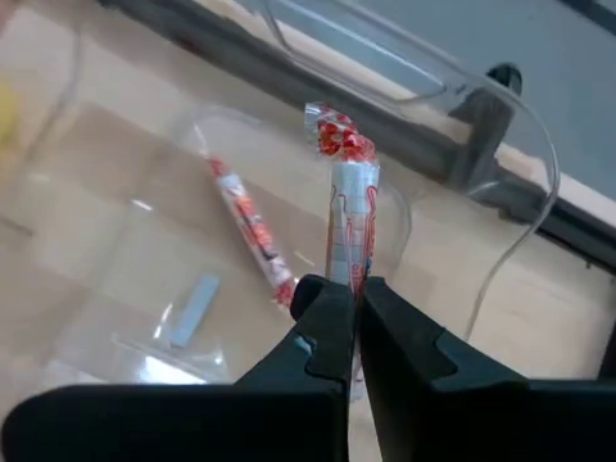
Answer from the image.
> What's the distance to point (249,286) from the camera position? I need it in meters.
~0.229 meters
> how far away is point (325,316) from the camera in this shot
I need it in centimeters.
~8.1 centimeters
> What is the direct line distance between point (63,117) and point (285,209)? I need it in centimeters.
~13.1 centimeters
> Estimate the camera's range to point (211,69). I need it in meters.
~0.242 meters
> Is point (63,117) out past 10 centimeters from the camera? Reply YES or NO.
YES
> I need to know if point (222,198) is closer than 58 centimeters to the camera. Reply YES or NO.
YES
